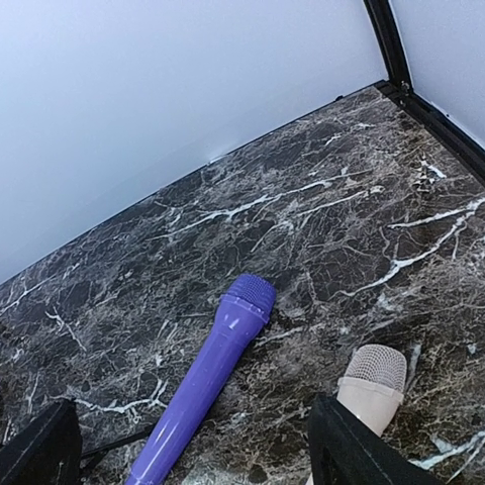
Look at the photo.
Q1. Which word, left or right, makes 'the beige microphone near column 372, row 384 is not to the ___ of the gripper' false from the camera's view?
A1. right

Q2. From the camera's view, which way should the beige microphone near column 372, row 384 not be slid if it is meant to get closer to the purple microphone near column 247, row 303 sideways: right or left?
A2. right

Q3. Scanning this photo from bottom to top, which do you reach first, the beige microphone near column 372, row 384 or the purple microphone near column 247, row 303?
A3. the beige microphone

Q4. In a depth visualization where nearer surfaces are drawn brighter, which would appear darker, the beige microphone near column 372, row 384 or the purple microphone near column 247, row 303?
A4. the purple microphone

